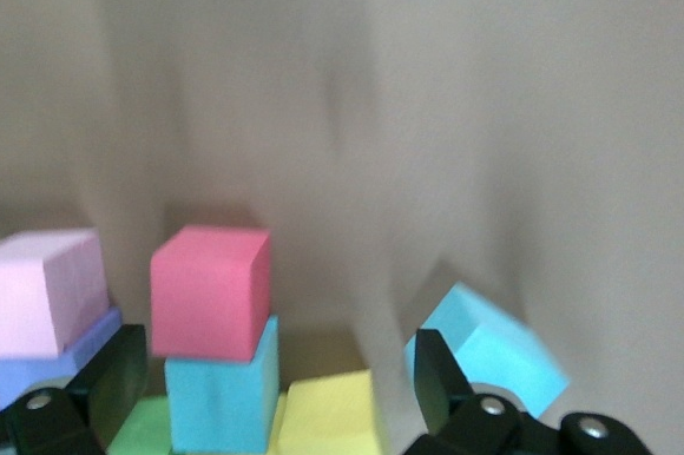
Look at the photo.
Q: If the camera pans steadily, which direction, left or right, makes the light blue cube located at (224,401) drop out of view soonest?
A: right
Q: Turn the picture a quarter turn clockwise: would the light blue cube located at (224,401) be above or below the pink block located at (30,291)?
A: below
